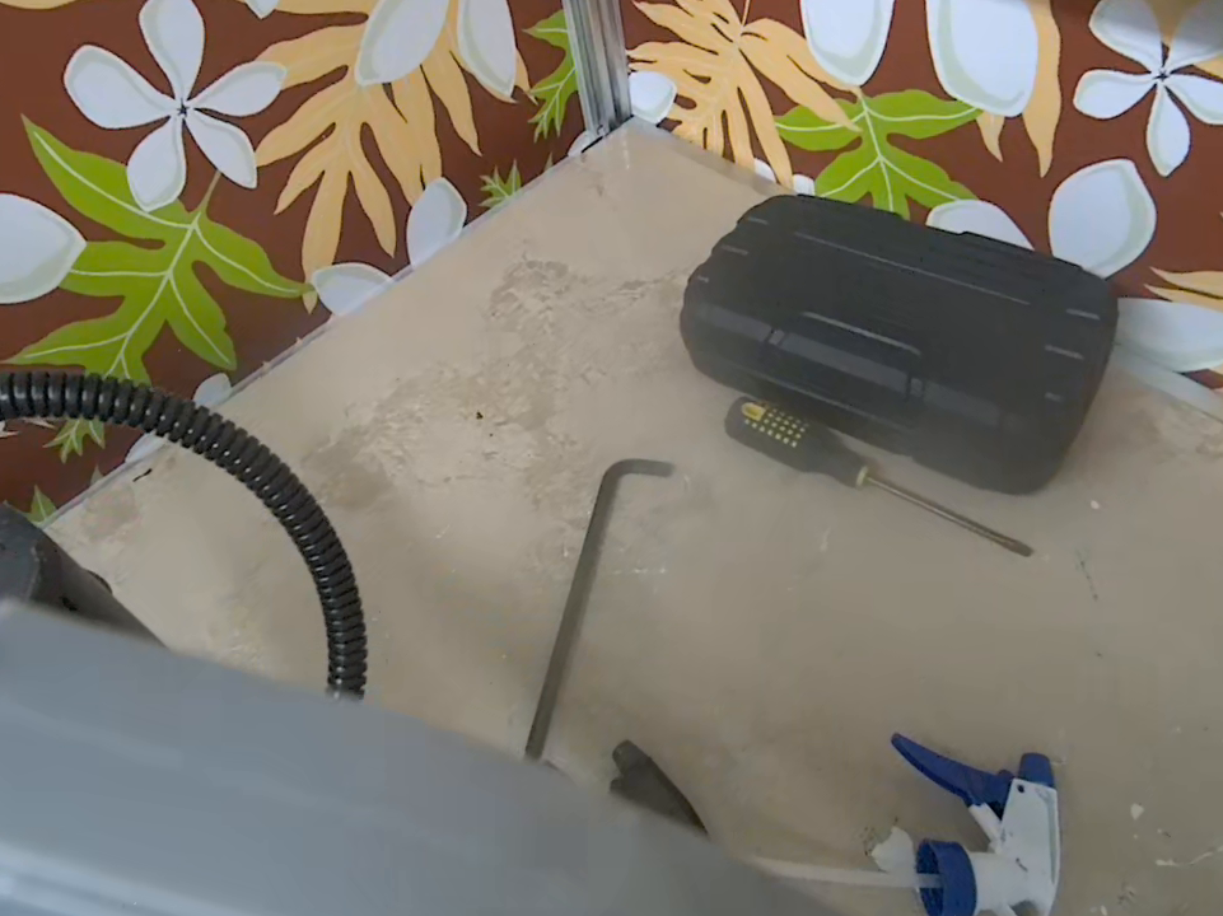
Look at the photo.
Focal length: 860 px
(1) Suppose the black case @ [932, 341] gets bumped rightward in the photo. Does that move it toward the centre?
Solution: No
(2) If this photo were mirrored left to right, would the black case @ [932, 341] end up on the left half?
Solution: Yes
